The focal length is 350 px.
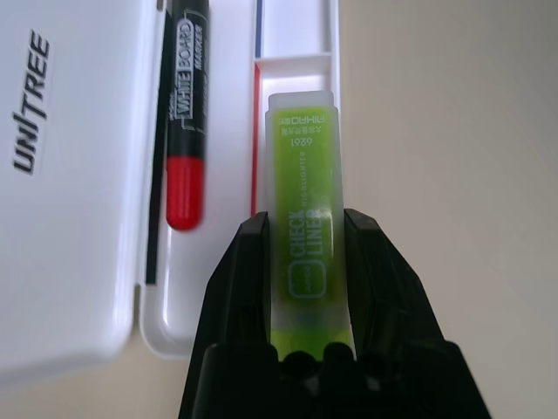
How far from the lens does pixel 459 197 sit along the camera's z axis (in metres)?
0.152

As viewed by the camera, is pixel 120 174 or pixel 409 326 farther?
pixel 120 174

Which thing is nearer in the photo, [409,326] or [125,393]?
[409,326]

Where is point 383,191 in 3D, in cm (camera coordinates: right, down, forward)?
(4.7, -1.0, 15.7)

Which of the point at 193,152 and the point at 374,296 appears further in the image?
the point at 193,152

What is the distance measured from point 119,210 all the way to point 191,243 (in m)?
0.035

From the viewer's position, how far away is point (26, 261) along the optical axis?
121 mm

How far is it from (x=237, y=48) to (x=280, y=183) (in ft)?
0.330

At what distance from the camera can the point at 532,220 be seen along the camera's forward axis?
0.146m

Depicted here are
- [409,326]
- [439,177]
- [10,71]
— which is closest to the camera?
[409,326]

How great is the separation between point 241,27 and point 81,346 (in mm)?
164

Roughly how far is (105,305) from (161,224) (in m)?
0.042

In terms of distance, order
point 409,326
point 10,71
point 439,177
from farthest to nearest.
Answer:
point 439,177 → point 10,71 → point 409,326

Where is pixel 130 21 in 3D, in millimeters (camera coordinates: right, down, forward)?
(-72, -91, 162)

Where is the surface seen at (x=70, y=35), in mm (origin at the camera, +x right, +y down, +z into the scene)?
(-86, -72, 138)

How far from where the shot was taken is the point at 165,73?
16.5 centimetres

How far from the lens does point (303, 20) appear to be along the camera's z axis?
173mm

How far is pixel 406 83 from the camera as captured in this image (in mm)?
163

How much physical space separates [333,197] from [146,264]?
0.095 m

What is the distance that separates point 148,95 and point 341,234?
0.118 meters

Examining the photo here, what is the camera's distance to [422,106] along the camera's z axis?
0.161 metres

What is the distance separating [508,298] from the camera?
5.64 inches

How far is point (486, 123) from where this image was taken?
0.155 m
